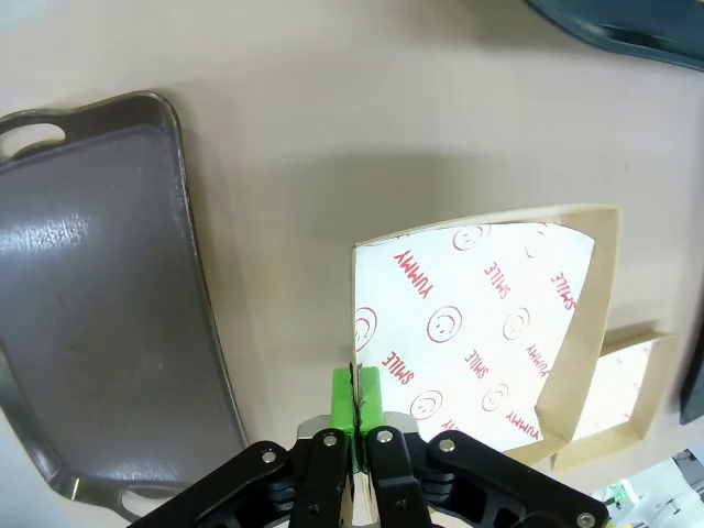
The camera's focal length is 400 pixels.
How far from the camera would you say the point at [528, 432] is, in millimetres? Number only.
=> 194
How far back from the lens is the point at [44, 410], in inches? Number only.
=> 12
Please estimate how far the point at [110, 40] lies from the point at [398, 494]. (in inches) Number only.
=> 12
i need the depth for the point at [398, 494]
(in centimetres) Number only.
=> 8
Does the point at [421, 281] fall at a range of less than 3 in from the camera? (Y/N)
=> N
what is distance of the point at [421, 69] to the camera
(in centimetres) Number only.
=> 24
